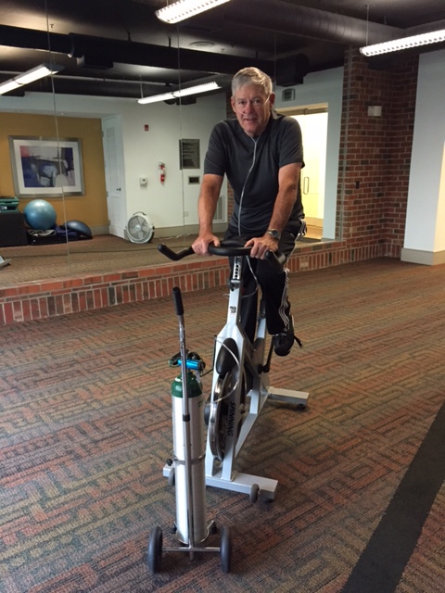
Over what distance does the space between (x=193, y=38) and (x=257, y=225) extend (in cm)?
438

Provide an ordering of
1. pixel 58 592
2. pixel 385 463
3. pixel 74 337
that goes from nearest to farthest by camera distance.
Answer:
pixel 58 592 < pixel 385 463 < pixel 74 337

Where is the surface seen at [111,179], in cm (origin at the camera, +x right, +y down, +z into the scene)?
(-139, -147, 595)

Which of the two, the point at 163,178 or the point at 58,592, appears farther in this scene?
the point at 163,178

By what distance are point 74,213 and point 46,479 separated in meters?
3.84

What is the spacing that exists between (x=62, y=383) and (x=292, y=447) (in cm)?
160

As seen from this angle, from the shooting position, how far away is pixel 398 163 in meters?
7.09

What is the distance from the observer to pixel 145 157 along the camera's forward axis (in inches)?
241

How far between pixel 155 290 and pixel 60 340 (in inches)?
58.7

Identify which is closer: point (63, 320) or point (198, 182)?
point (63, 320)

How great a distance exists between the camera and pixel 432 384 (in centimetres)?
302

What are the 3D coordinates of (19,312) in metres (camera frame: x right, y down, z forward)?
(-1.86, 0.15, 4.37)

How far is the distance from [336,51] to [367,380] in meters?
5.22

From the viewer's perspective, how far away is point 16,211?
18.1 ft

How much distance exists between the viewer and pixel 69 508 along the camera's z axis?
1944 mm

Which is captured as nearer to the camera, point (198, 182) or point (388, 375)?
point (388, 375)

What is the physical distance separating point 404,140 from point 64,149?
4.78 m

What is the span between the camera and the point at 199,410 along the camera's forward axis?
5.23 ft

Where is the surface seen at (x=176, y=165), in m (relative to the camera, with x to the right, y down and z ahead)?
(-0.59, -1.69, 6.12)

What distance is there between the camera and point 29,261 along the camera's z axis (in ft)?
17.1

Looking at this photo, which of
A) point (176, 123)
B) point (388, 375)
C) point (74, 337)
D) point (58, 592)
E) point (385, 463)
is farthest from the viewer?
point (176, 123)

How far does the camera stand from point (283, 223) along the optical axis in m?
2.03

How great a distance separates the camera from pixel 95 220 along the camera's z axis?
19.1ft
